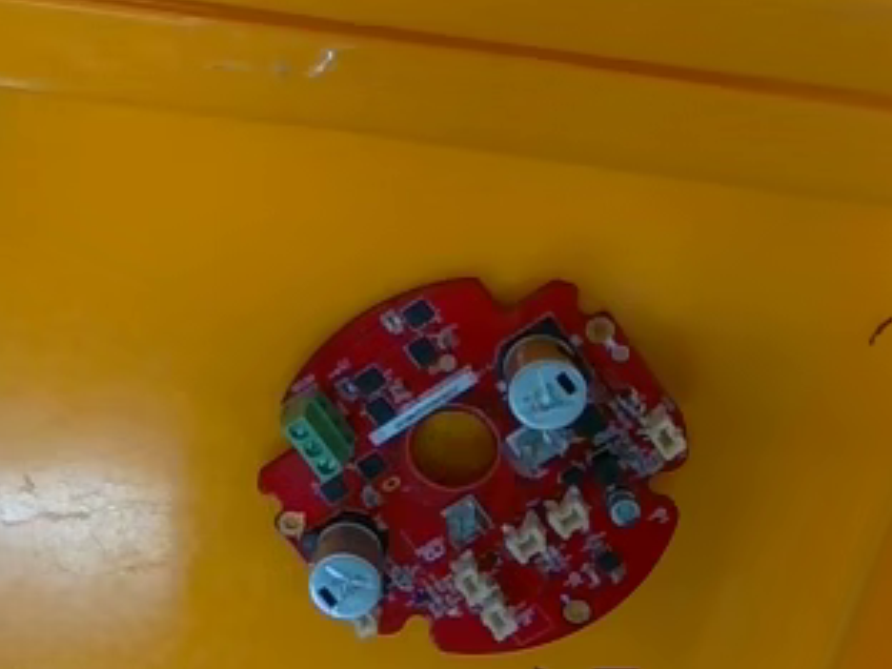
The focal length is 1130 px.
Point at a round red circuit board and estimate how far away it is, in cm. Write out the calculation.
Pixel: (415, 427)
Opposite edges: (364, 315), (594, 622)
Apparent size = √((594 - 364)² + (622 - 315)²) = 384 px
Real size ≈ 9.2 cm
Distance from the camera = focal length × real size / apparent size = 1130 × 9.2 / 384 = 27.1 cm
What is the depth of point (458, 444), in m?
0.257
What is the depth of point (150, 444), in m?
0.264
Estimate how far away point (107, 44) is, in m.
0.166
